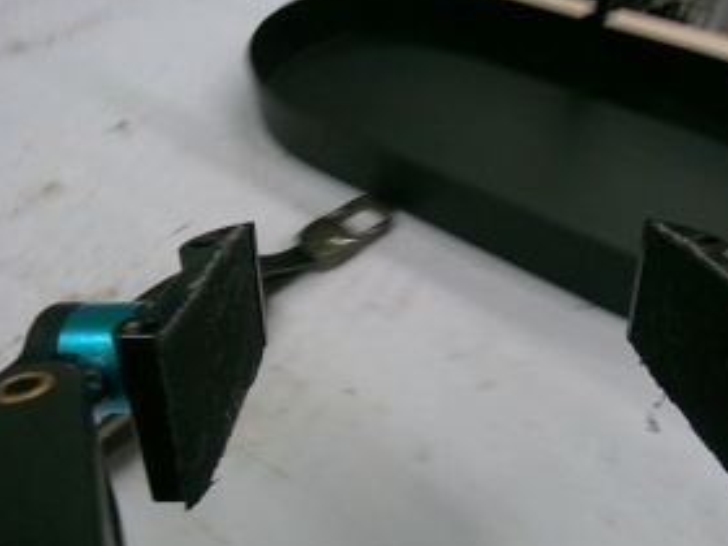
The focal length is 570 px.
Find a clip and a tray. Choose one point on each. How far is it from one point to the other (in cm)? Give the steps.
Clip: at (334, 237), depth ≈ 22.1 cm
Tray: at (542, 159), depth ≈ 26.6 cm
Offset across the image ≈ 10.1 cm
Depth offset = 26.6 - 22.1 = 4.5 cm
Total distance = sqrt(offset across the image^2 + depth offset^2) = sqrt(10.1^2 + 4.5^2) = 11.1 cm
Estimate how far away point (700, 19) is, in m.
1.727
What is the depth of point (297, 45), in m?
0.318
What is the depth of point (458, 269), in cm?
22.0
